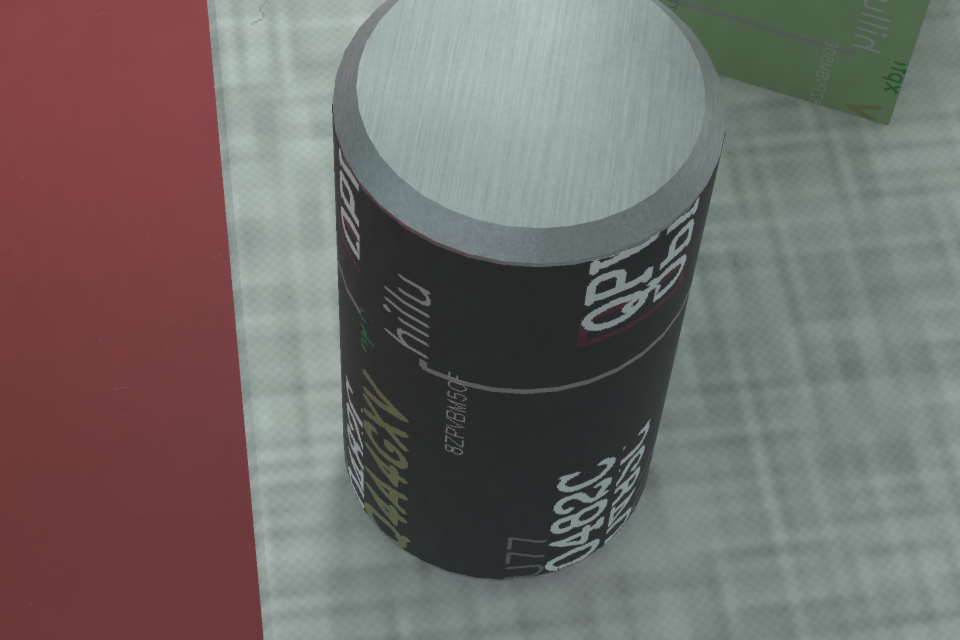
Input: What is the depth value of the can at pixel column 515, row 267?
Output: 31.7 cm
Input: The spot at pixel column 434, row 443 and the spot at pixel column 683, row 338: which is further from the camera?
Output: the spot at pixel column 683, row 338
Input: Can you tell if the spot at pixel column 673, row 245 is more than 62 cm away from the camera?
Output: no
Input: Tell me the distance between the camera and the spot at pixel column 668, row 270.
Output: 33.6 cm
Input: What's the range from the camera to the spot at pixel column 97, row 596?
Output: 118.5 cm
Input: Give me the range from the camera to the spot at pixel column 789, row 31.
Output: 47.3 cm
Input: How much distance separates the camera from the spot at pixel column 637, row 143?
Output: 32.5 cm
